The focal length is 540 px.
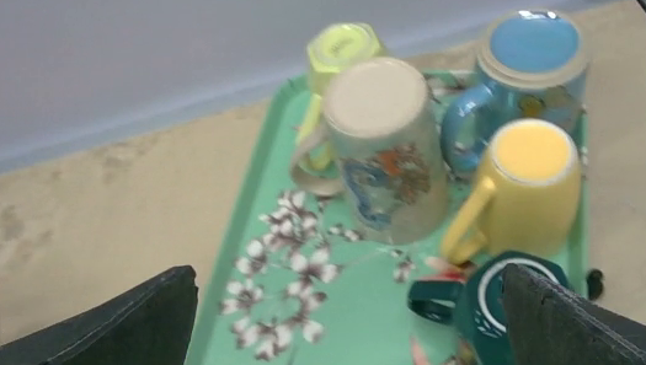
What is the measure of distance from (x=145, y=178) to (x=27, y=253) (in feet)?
0.468

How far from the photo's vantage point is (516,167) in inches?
13.94

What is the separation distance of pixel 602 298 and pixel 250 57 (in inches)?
16.59

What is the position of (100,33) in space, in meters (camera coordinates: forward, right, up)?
(0.550, -0.221, 0.147)

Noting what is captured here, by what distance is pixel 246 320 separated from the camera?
45.6 centimetres

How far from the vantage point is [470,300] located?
30.8 centimetres

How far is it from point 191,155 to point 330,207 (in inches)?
6.96

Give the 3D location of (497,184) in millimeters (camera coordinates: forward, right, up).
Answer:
(360, 120, -2)

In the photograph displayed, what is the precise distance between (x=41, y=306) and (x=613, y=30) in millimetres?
629

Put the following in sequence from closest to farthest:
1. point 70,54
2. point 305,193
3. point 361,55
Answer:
point 361,55, point 305,193, point 70,54

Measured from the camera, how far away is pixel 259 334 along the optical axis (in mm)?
446

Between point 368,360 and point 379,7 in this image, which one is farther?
point 379,7

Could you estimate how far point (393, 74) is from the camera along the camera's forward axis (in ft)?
1.238

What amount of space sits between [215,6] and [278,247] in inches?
9.77

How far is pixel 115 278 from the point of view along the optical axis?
51.9 centimetres

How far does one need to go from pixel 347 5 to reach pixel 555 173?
306mm

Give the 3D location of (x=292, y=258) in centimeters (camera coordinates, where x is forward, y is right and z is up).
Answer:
(47.7, -2.7, -6.8)

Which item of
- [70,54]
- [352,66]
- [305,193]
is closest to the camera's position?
[352,66]

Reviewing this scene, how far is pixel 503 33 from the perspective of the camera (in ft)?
1.331

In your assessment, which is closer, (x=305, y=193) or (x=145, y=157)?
(x=305, y=193)

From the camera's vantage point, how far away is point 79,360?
88 millimetres

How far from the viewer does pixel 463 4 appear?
22.76 inches

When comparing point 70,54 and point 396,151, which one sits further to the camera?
point 70,54
